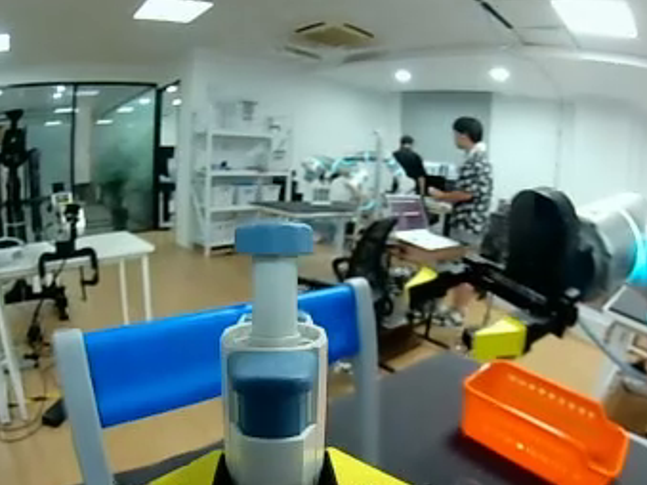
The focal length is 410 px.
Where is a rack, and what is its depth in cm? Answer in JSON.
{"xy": [241, 153], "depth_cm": 472.9}
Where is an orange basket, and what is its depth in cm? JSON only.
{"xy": [542, 443], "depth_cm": 45.9}
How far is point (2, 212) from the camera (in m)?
2.490
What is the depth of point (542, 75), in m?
3.120
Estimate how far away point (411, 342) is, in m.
2.678
